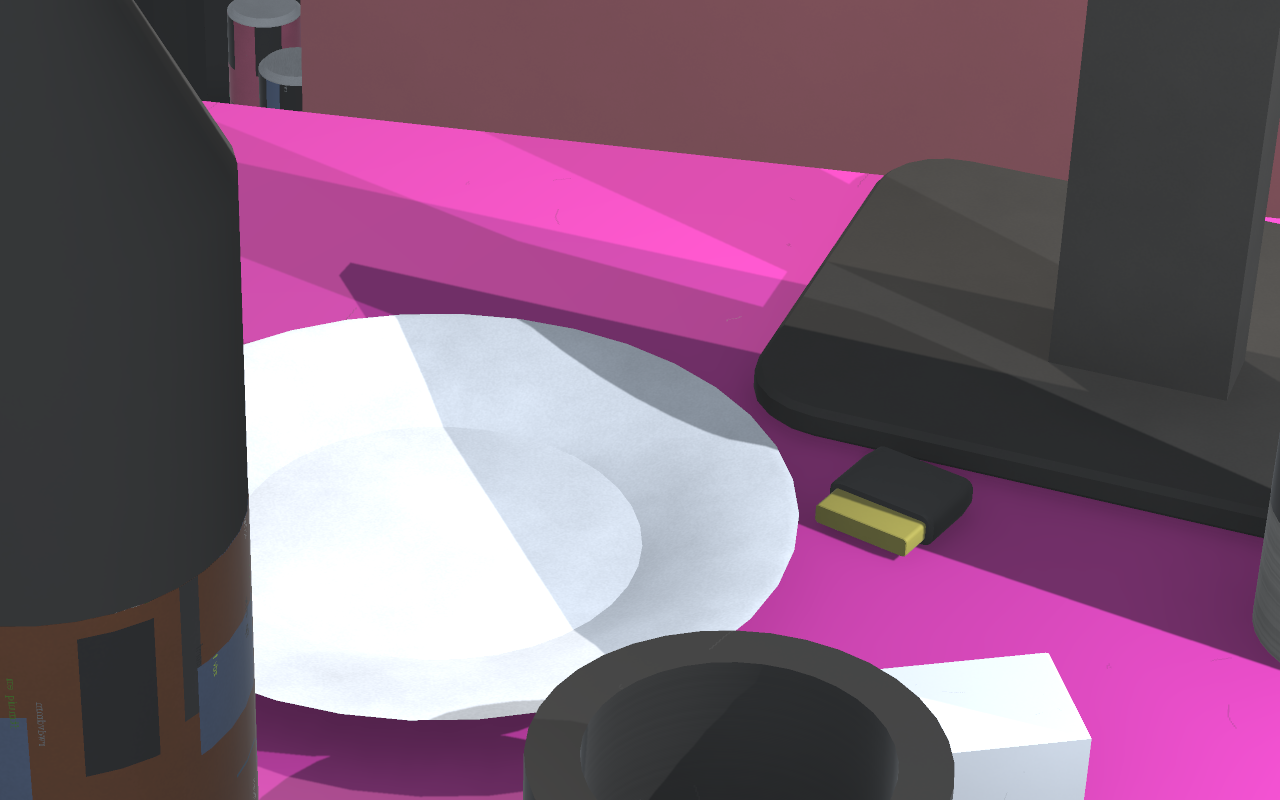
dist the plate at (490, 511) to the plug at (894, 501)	11.5 cm.
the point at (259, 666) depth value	92.6 cm.
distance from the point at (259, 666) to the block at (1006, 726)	19.4 cm.
